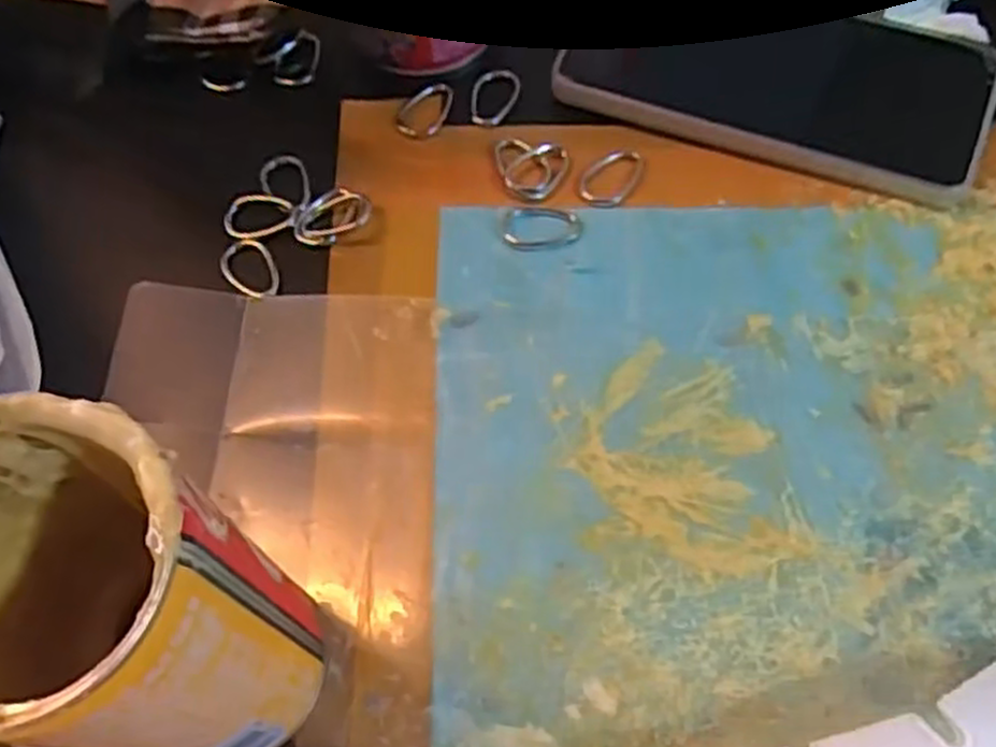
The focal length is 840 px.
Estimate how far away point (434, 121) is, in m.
0.336
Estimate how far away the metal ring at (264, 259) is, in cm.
31.5
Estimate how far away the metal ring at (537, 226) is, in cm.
31.7
